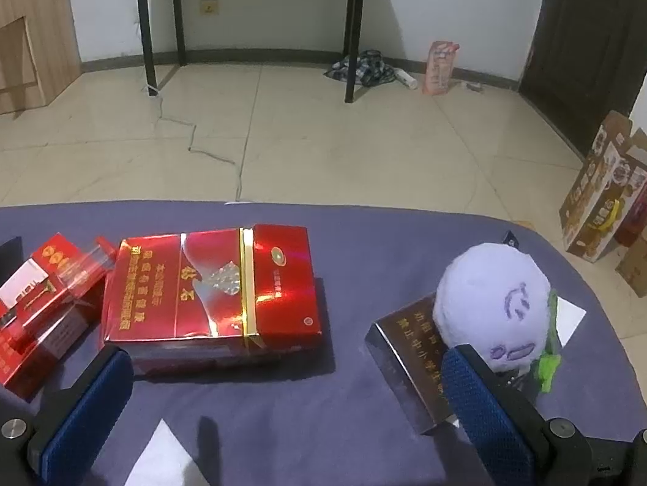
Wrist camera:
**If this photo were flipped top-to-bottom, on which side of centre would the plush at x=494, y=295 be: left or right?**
Right

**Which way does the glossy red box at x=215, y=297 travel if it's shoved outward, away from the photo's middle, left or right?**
Left

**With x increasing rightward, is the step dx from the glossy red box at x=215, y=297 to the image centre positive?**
Yes

